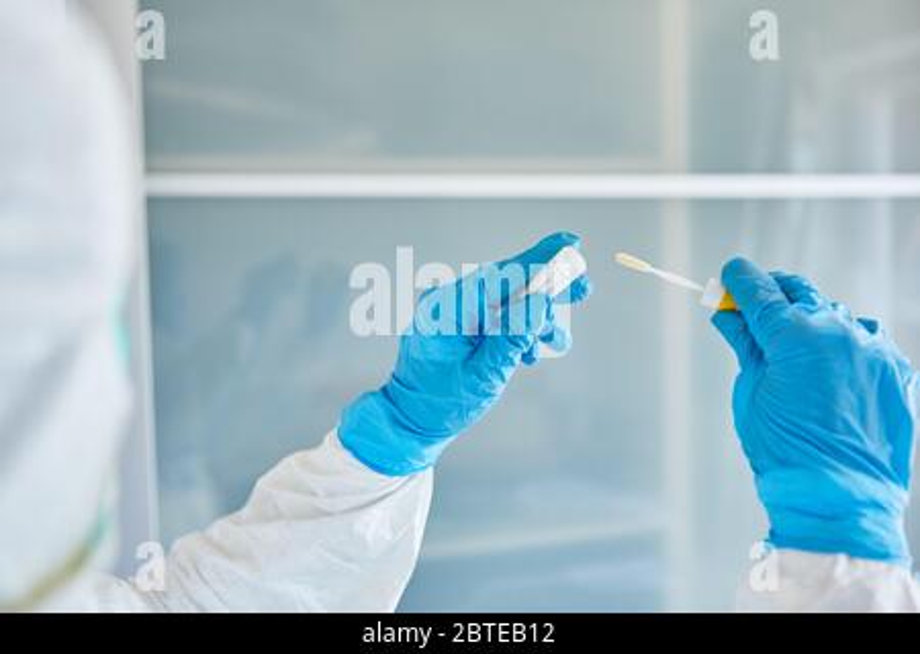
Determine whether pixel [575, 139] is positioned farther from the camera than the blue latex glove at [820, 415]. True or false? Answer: true
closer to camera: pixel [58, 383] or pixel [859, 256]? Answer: pixel [58, 383]
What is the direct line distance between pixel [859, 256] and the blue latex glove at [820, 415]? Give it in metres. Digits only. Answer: 0.298
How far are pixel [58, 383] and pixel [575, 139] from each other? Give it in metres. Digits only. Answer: 0.539
